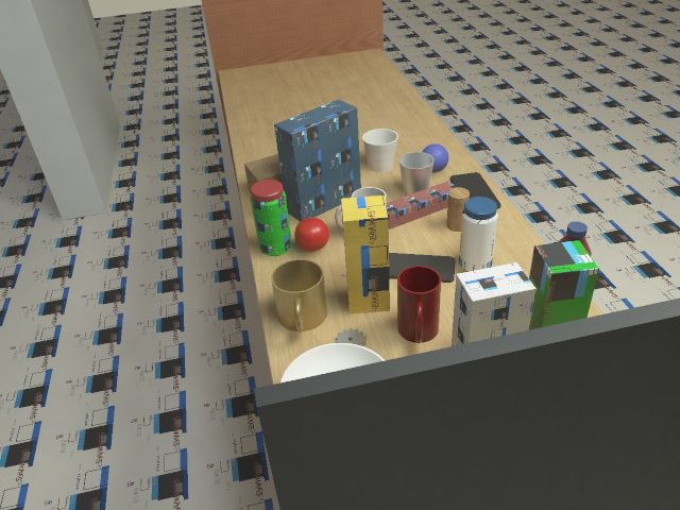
Operator: Let me know the depth of the cylinder at pixel (456, 207).
Robot: around 1.22 m
Operator: What's the distance to the mug at pixel (419, 303) from the camera position?
Robot: around 0.95 m
Operator: Q: distance between the cylinder at pixel (456, 207) and the spot at pixel (358, 290)?
Robot: around 0.31 m
Operator: which one closer to camera, the spot at pixel (333, 471) or the box at pixel (419, 204)?
Robot: the spot at pixel (333, 471)
Operator: In three-dimensional space, how far apart are the box at pixel (419, 204) and the spot at pixel (279, 237)?
Robot: around 0.30 m
Operator: Checking: how far is the spot at pixel (391, 265) from my camera right now?
Robot: around 1.17 m
Operator: From the camera, how far is the spot at pixel (358, 290)?
Robot: around 1.04 m
